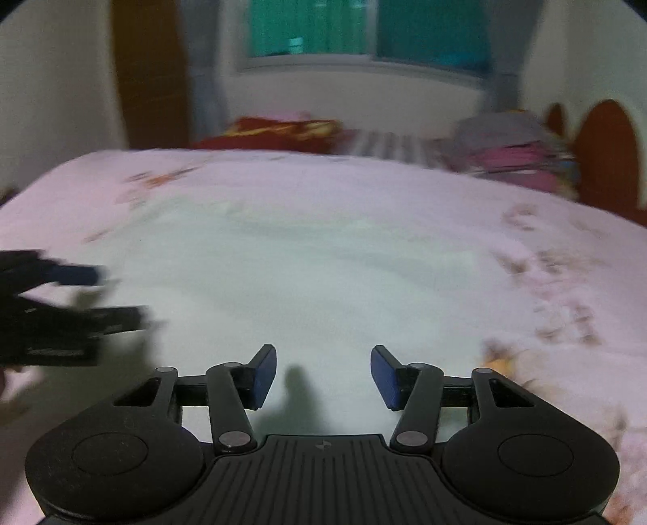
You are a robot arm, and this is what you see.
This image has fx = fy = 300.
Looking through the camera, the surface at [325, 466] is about 0.05 m away.
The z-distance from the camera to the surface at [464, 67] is 1.29 m.
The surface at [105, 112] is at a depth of 1.67 m.
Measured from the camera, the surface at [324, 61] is 1.44 m away.
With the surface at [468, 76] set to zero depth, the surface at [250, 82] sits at 0.28 m.
